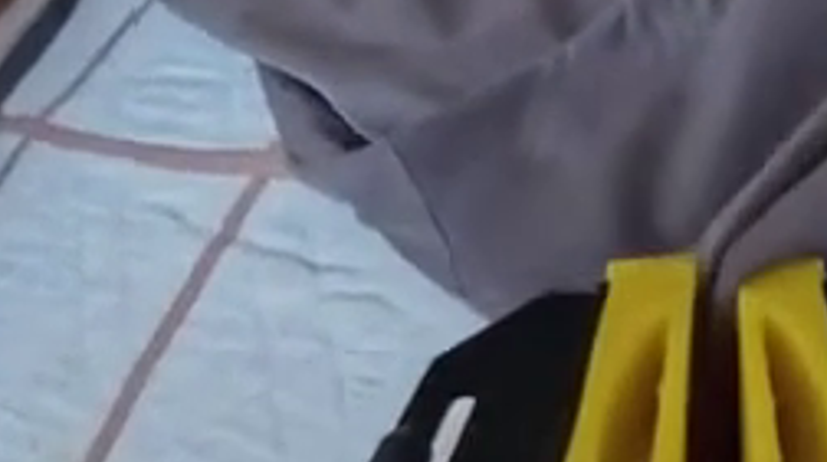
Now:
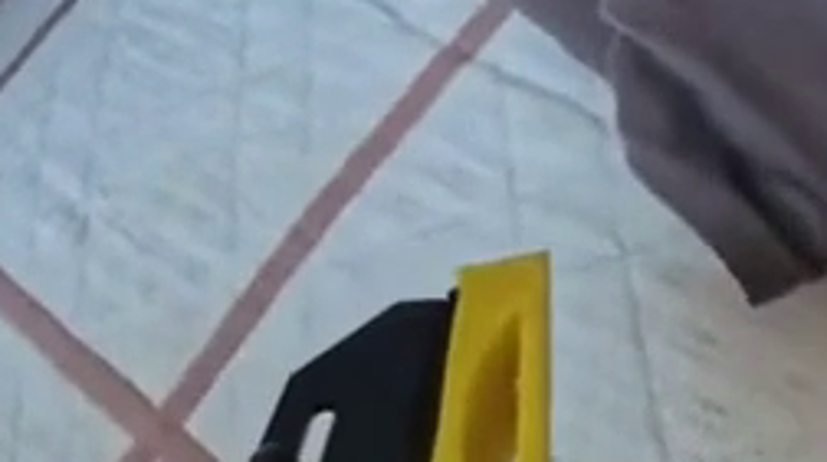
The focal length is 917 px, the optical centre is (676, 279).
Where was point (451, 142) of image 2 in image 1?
[222, 302]
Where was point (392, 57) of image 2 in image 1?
[181, 251]
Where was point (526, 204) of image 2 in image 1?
[272, 334]
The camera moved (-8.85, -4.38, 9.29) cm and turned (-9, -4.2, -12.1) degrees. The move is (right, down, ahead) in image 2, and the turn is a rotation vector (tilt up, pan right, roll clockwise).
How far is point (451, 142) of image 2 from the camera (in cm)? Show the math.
In image 1: (222, 302)
Lens distortion: too large to triangulate
Depth ≈ 27.9 cm
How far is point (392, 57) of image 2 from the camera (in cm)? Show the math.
In image 1: (181, 251)
Lens distortion: too large to triangulate
Depth ≈ 30.0 cm
